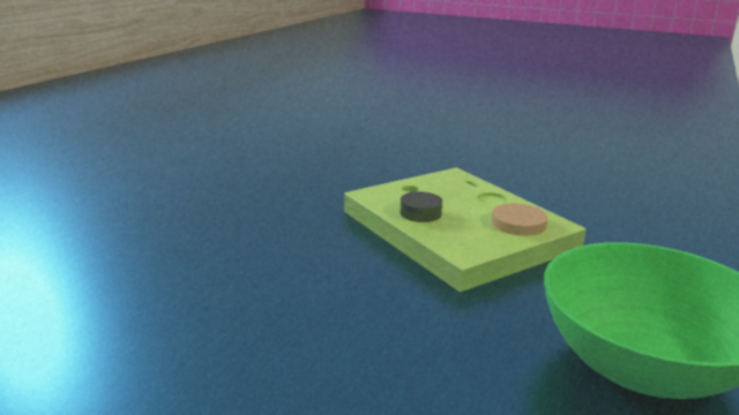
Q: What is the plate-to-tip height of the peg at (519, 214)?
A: 1cm.
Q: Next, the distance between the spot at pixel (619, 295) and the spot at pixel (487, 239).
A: 12cm.
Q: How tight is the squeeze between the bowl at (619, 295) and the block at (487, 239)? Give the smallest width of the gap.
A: 7cm.
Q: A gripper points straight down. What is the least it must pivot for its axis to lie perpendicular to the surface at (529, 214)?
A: 0 deg.
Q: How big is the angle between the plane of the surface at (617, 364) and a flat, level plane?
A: 66 deg.
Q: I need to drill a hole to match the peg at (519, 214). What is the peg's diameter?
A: 5cm.
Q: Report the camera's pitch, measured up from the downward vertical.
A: 66 deg.
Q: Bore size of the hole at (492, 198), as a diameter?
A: 3cm.
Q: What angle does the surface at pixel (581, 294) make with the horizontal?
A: 56 deg.
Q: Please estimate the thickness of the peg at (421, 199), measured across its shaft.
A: 4cm.
